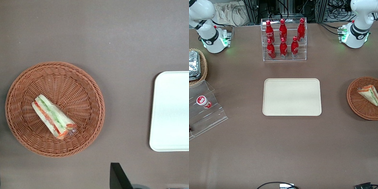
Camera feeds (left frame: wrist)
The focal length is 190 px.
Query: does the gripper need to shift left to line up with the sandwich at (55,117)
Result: yes
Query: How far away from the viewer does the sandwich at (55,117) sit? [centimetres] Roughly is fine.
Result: ~52 centimeters
